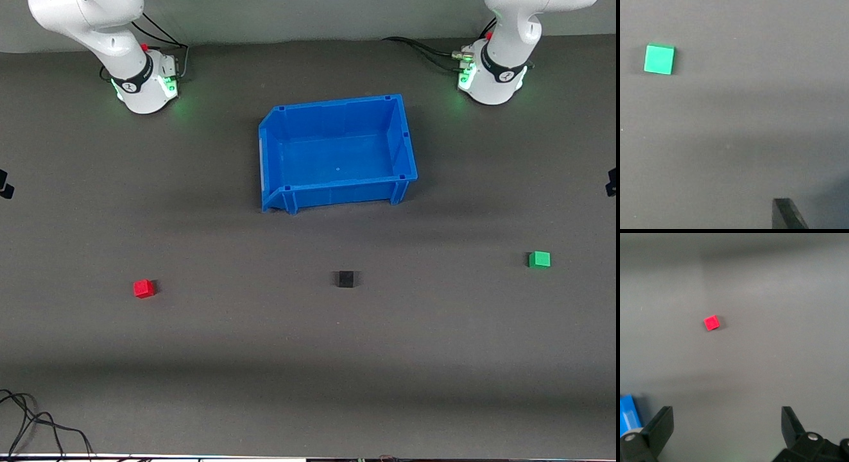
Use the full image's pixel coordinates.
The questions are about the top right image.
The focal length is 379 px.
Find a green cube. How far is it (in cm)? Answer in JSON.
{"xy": [660, 58], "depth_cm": 50.7}
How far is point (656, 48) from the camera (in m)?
0.506
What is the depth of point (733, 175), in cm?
57.9
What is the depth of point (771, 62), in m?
0.542
